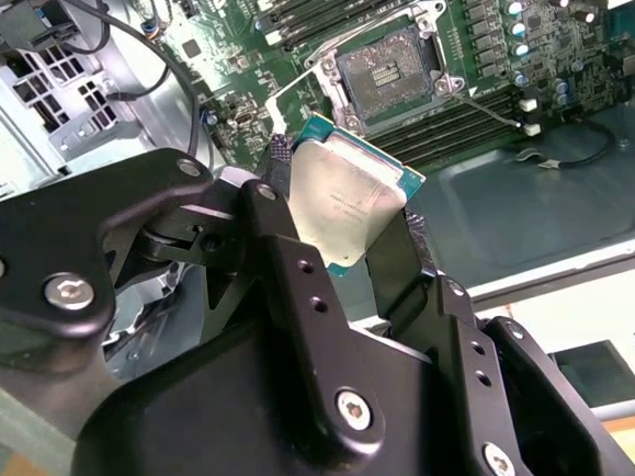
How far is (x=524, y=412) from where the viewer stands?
3.93 inches

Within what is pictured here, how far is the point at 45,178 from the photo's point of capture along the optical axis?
274 mm

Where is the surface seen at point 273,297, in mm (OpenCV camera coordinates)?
(-8, 11, 81)

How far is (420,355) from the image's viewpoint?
3.76 inches

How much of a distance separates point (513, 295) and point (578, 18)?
199 millimetres

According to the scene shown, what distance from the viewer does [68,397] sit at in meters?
0.060

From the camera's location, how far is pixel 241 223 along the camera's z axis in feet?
0.346

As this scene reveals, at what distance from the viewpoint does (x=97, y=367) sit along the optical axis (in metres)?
0.065

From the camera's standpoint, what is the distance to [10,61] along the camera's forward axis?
0.822 ft

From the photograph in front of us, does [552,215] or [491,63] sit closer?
[552,215]

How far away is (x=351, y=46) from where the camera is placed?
30.3 cm

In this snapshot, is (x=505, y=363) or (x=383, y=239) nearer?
(x=505, y=363)

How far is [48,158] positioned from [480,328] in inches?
10.70

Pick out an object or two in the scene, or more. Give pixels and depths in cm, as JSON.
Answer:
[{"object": "cpu", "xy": [341, 194], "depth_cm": 14.4}]

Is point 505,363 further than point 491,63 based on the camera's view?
No

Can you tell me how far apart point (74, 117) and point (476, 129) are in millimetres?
295

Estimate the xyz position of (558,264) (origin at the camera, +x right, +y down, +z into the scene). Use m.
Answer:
(0.126, 0.014, 0.230)

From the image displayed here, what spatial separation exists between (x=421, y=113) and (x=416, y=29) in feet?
0.201
